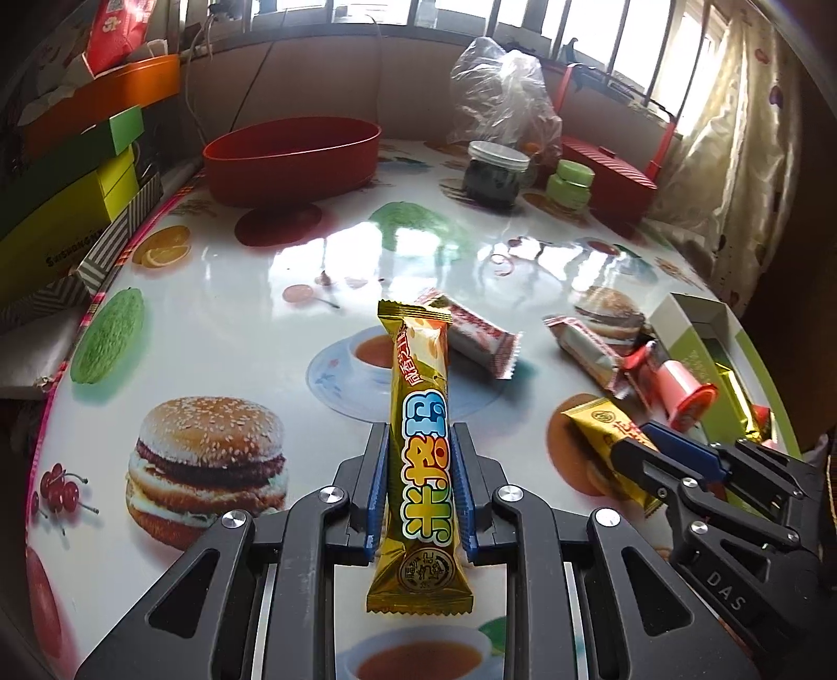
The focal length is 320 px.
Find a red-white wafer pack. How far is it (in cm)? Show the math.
Location: (489, 346)
Opposite edges: (458, 351), (477, 314)
Span in pixels = √((477 - 458)² + (351 - 314)²) = 42 px
Physical span ≈ 2.4 cm
Depth = focal length × physical span / span in pixels = 320 × 2.4 / 42 = 18.3 cm
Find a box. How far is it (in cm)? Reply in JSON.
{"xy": [687, 341], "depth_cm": 19.4}
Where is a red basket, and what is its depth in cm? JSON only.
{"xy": [289, 161], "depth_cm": 23.8}
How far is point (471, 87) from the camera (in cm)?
33.9
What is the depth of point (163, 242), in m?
0.22
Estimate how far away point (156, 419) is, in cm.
13.1
